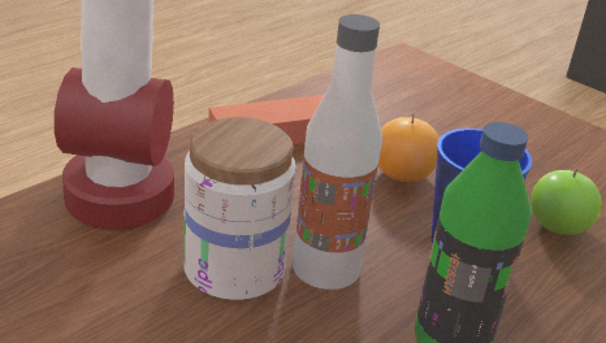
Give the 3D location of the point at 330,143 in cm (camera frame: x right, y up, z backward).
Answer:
(2.1, 2.1, -58.6)

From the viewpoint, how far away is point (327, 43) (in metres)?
2.60

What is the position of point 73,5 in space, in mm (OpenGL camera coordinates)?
(-811, 585, -2682)

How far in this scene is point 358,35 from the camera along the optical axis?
55.0cm

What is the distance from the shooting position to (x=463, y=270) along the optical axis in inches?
21.97

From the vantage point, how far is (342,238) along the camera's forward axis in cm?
63.2

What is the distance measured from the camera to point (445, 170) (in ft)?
2.18

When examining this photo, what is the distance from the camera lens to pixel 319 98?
2.899ft

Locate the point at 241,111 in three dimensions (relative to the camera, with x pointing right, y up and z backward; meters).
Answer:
(-0.068, 0.066, -0.842)

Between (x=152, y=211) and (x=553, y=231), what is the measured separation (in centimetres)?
38.0

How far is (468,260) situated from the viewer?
21.73 inches

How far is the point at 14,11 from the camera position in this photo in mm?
2601

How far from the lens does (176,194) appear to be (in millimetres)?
755

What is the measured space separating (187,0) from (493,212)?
95.98 inches

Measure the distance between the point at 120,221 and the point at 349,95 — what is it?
0.827 ft
